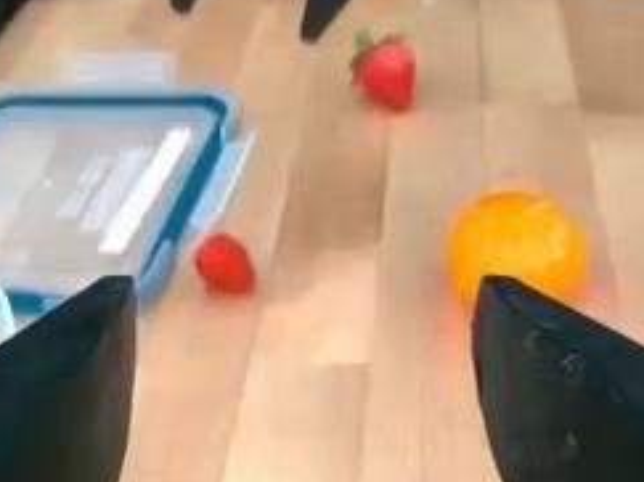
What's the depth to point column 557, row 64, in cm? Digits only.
47.4
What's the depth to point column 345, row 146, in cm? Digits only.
44.1
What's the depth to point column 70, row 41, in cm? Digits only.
56.7
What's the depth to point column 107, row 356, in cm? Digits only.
8.6
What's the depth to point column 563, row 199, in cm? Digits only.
39.2
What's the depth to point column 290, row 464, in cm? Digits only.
30.7
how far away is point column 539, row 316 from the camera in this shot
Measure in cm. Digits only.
9.6
